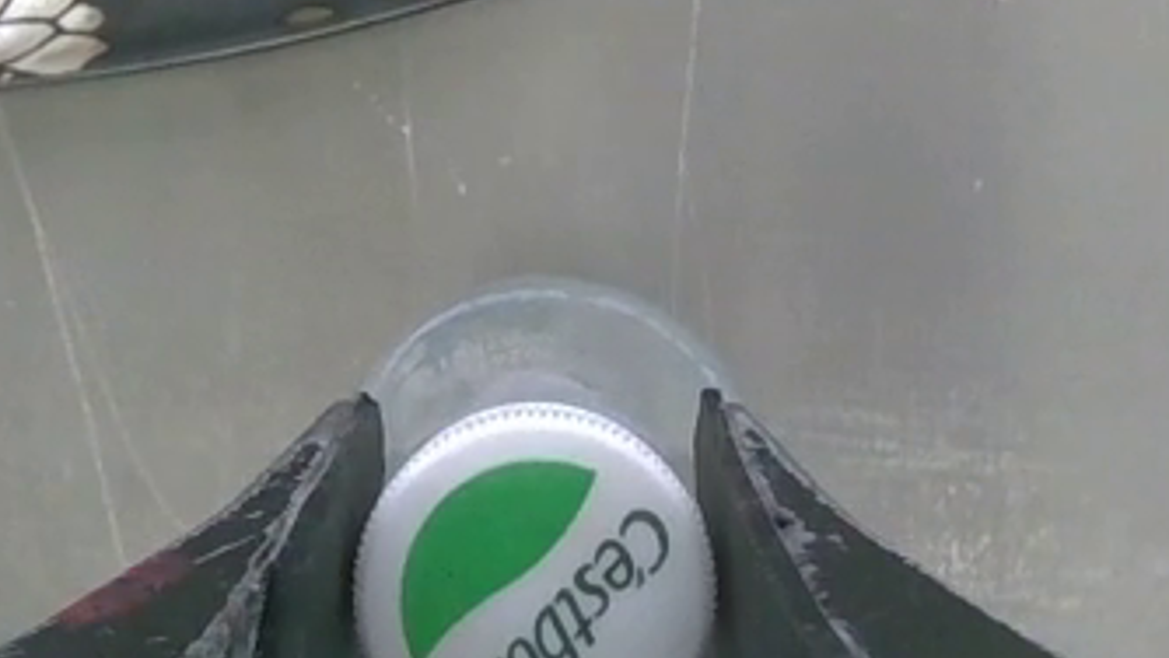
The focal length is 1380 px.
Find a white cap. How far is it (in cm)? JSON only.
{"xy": [533, 582], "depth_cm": 11.8}
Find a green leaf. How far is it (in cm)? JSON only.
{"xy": [512, 512], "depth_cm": 11.8}
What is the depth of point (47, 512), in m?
0.345
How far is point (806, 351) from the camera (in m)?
0.345
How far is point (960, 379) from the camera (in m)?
0.343
